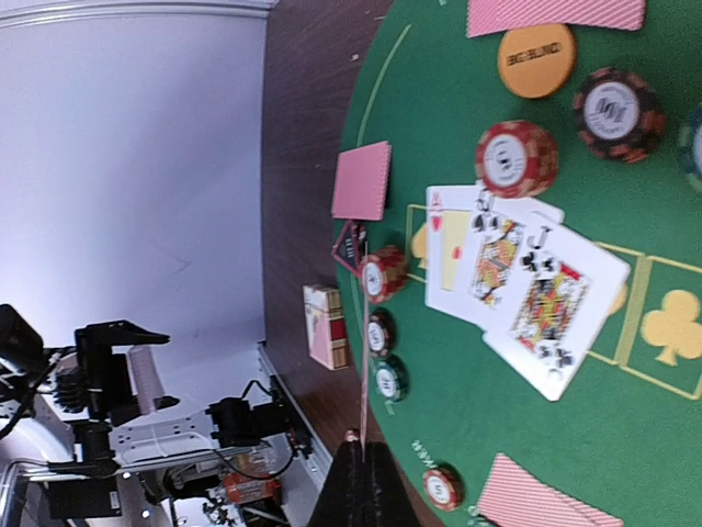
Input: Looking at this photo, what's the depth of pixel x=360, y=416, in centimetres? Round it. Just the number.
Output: 40
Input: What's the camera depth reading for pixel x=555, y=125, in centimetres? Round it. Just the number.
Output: 16
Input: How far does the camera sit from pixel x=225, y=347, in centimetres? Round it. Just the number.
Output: 80
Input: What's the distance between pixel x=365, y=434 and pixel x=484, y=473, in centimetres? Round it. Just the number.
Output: 18
